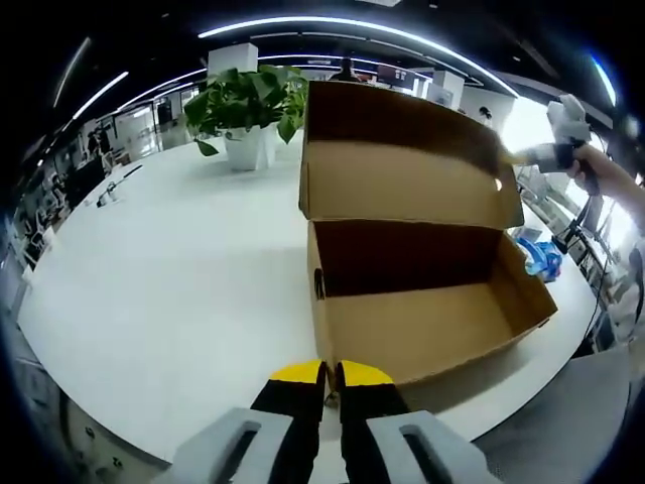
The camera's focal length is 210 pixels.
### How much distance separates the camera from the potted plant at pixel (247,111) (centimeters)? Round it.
34 centimeters

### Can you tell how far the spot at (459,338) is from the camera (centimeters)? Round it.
21 centimeters

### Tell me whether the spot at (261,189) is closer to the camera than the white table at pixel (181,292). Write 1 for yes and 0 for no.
0

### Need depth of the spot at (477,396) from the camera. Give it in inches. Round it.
6 inches

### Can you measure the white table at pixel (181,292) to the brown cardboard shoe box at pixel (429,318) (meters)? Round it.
0.32 meters

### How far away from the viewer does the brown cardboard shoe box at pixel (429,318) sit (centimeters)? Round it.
23 centimeters

